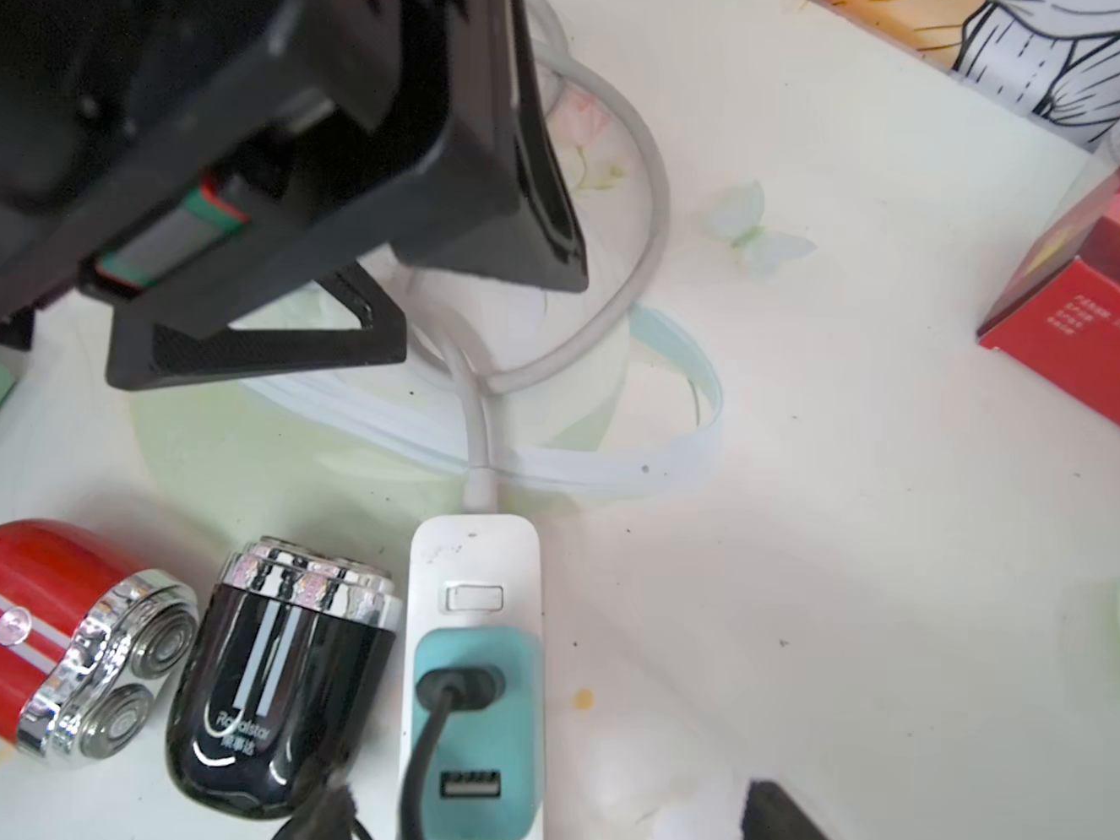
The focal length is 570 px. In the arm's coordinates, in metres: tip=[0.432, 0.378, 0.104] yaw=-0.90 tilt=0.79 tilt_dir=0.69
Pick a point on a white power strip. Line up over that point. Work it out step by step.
White power strip: pixel (475, 554)
Where the gripper would land: (552, 788)
Offset right in the picture ≈ -0.025 m
Offset up in the picture ≈ 0.054 m
Picture right, in the arm's axes = (cos(yaw), sin(yaw)) = (cos(-0.90), sin(-0.90)) = (0.622, -0.783)
Picture up, in the arm's axes = (-sin(yaw), cos(yaw)) = (0.783, 0.622)
Move = offset right * picture right + offset up * picture up = -0.025 * (0.622, -0.783) + 0.054 * (0.783, 0.622) = (0.027, 0.053) m
Goal = tip + move = (0.432, 0.378) + (0.027, 0.053) = (0.459, 0.431) m
Distance to move = sqrt(0.027^2 + 0.053^2) = 0.059 m
Lined up to begin with (within 0.02 m)? 0.059 >= 0.02, so no
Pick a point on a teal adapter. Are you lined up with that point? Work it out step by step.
Teal adapter: pixel (486, 772)
Where the gripper would land: (552, 788)
Offset right in the picture ≈ -0.013 m
Offset up in the picture ≈ 0.003 m
Picture right, in the arm's axes = (cos(yaw), sin(yaw)) = (cos(-0.90), sin(-0.90)) = (0.622, -0.783)
Picture up, in the arm's axes = (-sin(yaw), cos(yaw)) = (0.783, 0.622)
Move = offset right * picture right + offset up * picture up = -0.013 * (0.622, -0.783) + 0.003 * (0.783, 0.622) = (-0.006, 0.012) m
Goal = tip + move = (0.432, 0.378) + (-0.006, 0.012) = (0.426, 0.390) m
Distance to move = sqrt((-0.006)^2 + 0.012^2) = 0.013 m
Lined up (within 0.02 m)? 0.013 < 0.02, so yes
